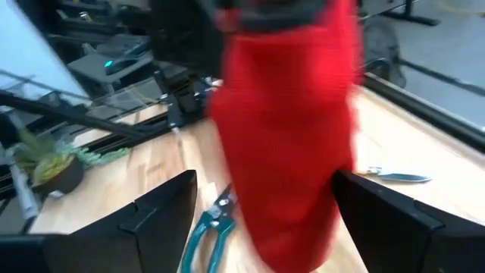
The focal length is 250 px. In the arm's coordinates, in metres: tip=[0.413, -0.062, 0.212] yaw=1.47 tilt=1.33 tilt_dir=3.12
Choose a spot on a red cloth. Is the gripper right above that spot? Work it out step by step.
Red cloth: at (280, 108)
Spot straight below the gripper: (271, 178)
Offset right in the picture ≈ 0.012 m
Offset up in the picture ≈ -0.004 m
Picture right, in the arm's axes = (cos(yaw), sin(yaw)) = (cos(1.47), sin(1.47)) = (0.101, 0.995)
Picture up, in the arm's axes = (-sin(yaw), cos(yaw)) = (-0.995, 0.101)
Move = offset right × picture right + offset up × picture up = 0.012 × (0.101, 0.995) + (-0.004) × (-0.995, 0.101) = (0.005, 0.012) m
New position = tip + move = (0.413, -0.062) + (0.005, 0.012) = (0.418, -0.050) m
Distance to move = √(0.005² + 0.012²) = 0.013 m
Lined up (within 0.02 m)? 0.013 < 0.02, so yes
